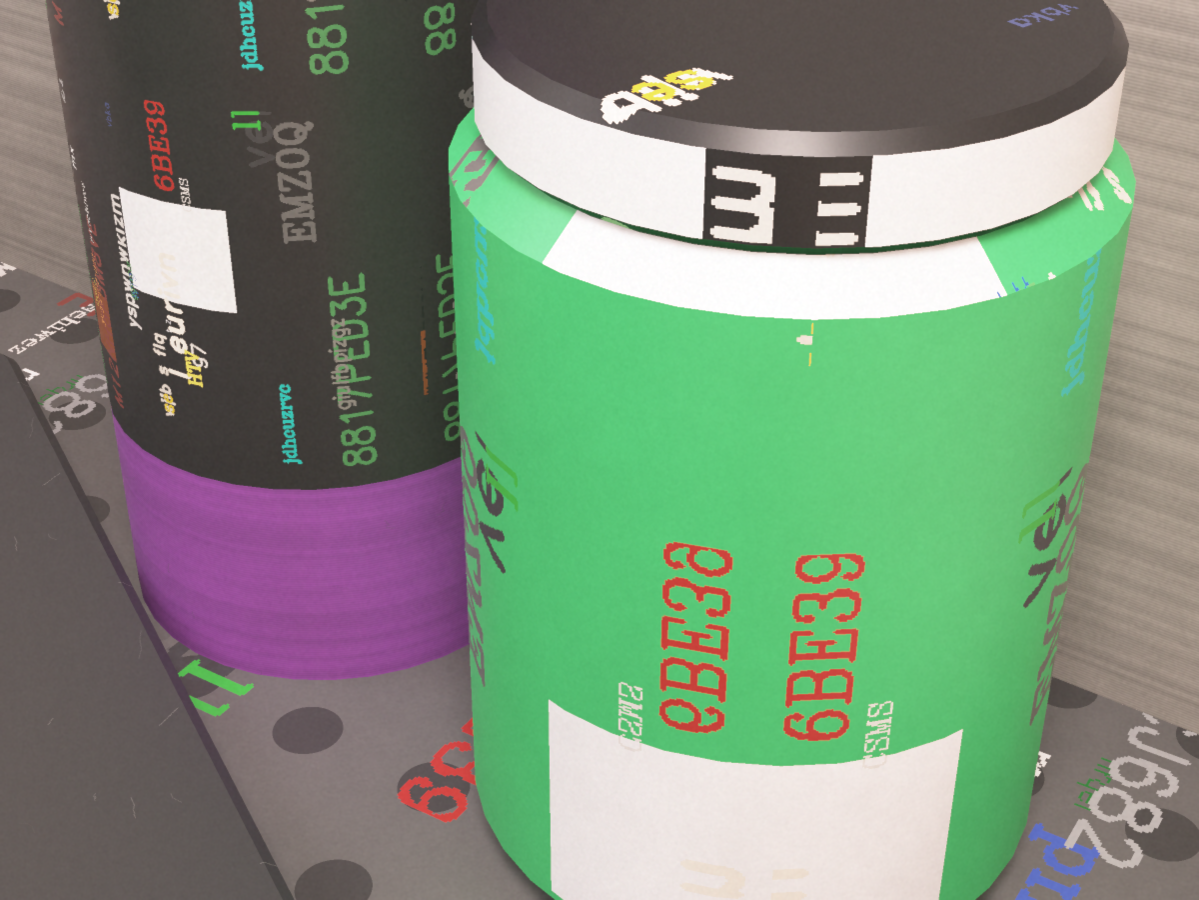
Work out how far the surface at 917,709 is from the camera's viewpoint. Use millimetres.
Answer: approx. 249 mm
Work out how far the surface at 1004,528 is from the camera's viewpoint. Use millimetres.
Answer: approx. 239 mm
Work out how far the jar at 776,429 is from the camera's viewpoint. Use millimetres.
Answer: approx. 221 mm
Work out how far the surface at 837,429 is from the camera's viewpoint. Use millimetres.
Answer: approx. 221 mm
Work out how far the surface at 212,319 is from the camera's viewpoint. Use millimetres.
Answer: approx. 294 mm
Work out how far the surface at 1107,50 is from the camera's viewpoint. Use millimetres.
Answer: approx. 227 mm
